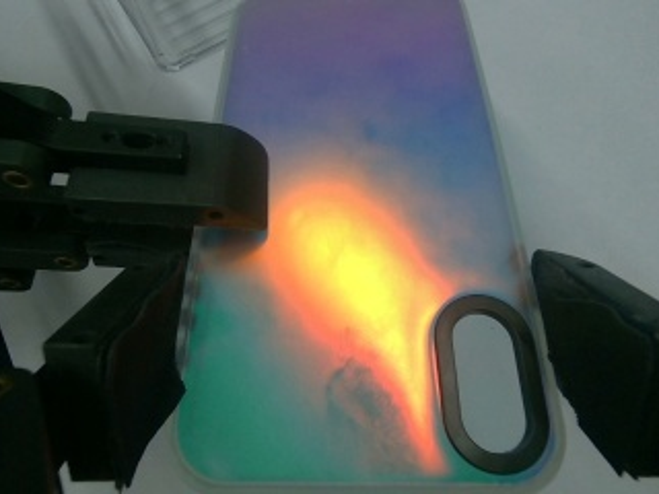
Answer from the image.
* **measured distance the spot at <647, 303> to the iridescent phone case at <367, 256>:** 45 millimeters
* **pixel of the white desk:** <645, 124>
